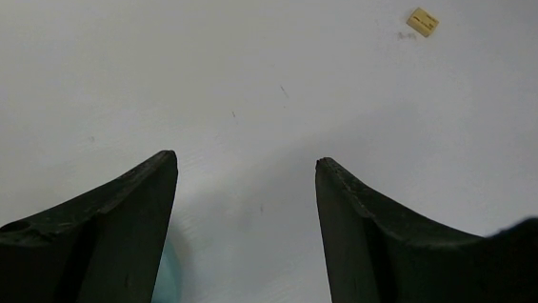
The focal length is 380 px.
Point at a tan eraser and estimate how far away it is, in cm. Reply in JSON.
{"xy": [421, 21], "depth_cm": 46.1}
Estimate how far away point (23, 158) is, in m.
0.383
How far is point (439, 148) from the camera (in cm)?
43.5
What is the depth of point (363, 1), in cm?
47.3
